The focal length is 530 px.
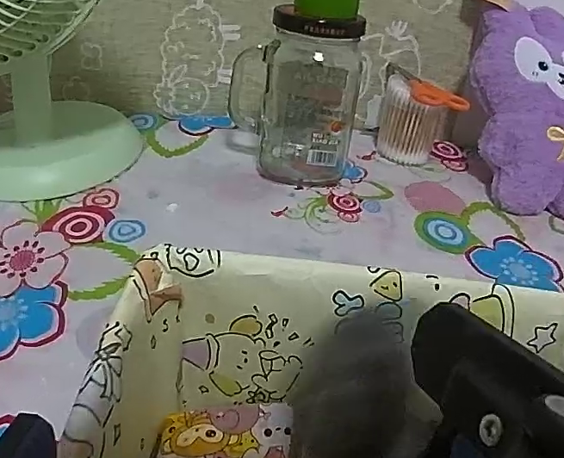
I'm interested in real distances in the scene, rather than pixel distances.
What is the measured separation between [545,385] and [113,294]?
273mm

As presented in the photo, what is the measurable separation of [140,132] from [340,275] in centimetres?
36.7

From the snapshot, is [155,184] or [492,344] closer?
[492,344]

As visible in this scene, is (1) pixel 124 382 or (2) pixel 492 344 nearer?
(2) pixel 492 344

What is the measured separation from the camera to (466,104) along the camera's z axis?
1.458 ft

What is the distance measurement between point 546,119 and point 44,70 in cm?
43.6

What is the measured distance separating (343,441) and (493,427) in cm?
8.6

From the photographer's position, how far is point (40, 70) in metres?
0.395

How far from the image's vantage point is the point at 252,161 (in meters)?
0.470

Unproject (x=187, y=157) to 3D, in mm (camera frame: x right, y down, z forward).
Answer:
(-84, -65, 467)

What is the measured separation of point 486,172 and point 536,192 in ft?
0.274

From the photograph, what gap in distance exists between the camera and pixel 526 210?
1.457 ft

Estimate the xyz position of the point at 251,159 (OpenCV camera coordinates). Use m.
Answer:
(-0.027, -0.062, 0.473)

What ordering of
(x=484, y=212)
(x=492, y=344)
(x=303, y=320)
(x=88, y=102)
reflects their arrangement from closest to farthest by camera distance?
(x=492, y=344) < (x=303, y=320) < (x=484, y=212) < (x=88, y=102)

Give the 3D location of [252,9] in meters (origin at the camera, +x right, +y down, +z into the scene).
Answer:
(-0.026, -0.219, 0.494)

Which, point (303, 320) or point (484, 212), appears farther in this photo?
point (484, 212)

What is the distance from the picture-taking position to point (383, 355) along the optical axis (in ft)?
0.544

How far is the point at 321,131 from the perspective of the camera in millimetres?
413

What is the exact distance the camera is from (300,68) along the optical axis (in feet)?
1.282

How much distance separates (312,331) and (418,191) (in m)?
0.293

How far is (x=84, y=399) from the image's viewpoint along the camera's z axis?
0.129 meters

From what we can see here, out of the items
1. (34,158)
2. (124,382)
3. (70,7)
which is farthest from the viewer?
(34,158)

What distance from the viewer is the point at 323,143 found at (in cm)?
41.8
